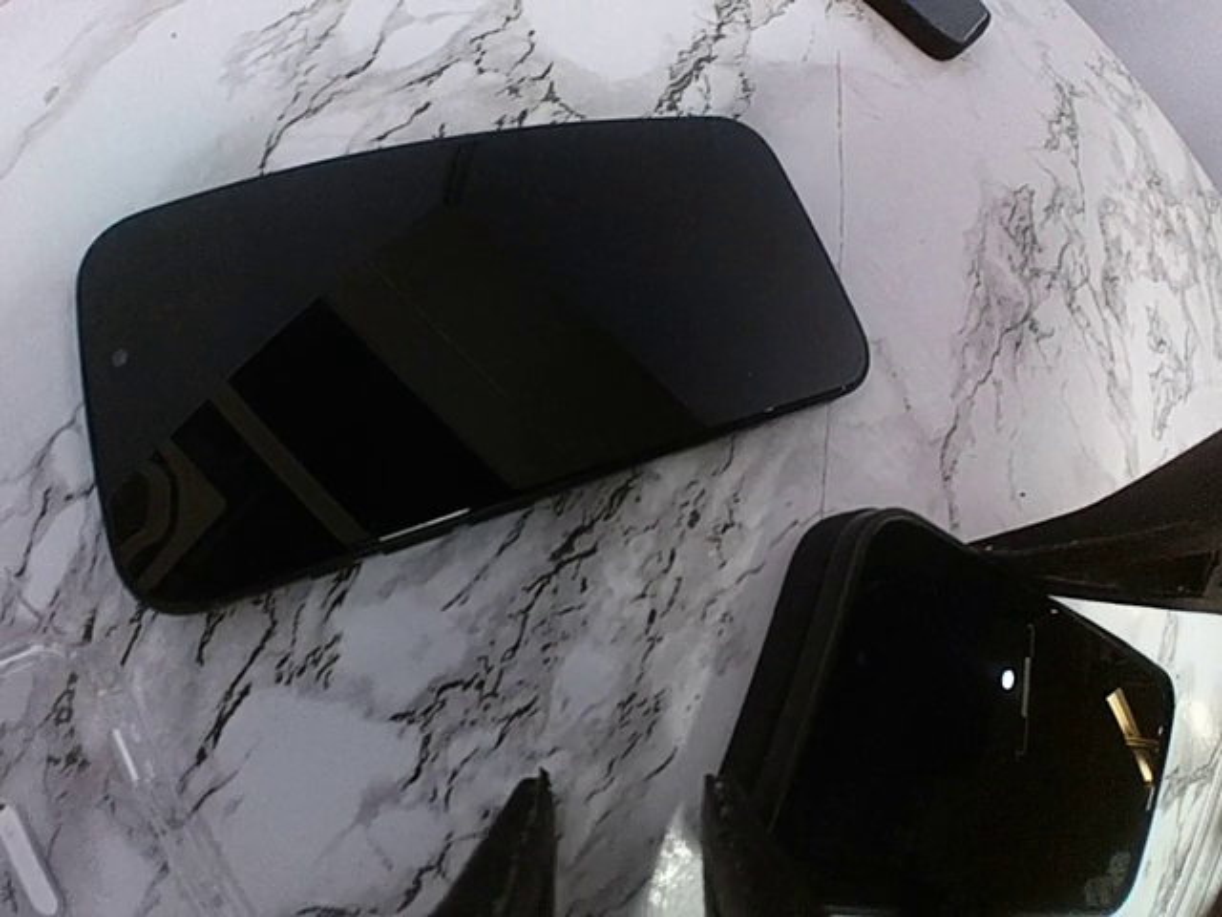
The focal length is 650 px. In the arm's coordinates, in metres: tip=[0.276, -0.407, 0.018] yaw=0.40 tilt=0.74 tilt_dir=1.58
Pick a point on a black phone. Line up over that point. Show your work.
Black phone: pixel (350, 358)
Where the gripper would land: (614, 796)
Offset right in the picture ≈ -0.045 m
Offset up in the picture ≈ 0.070 m
Picture right, in the arm's axes = (cos(yaw), sin(yaw)) = (cos(0.40), sin(0.40)) = (0.921, 0.389)
Picture up, in the arm's axes = (-sin(yaw), cos(yaw)) = (-0.389, 0.921)
Move = offset right × picture right + offset up × picture up = -0.045 × (0.921, 0.389) + 0.070 × (-0.389, 0.921) = (-0.069, 0.047) m
Target = tip + move = (0.276, -0.407) + (-0.069, 0.047) = (0.207, -0.360) m
Length of the move = √((-0.069)² + 0.047²) = 0.083 m
Already lined up (within 0.02 m)? 0.083 ≥ 0.02, so no
